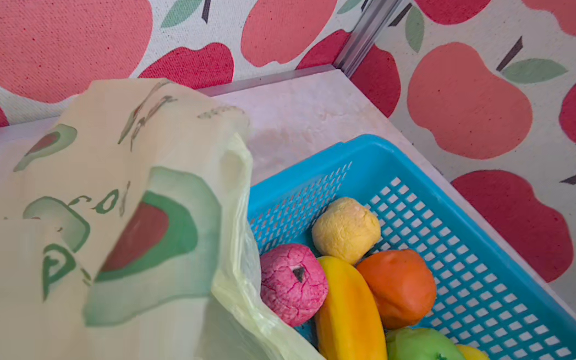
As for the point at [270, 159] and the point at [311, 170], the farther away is the point at [270, 159].
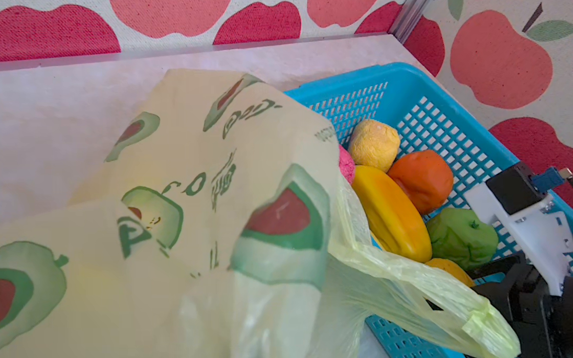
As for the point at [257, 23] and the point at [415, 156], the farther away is the point at [257, 23].
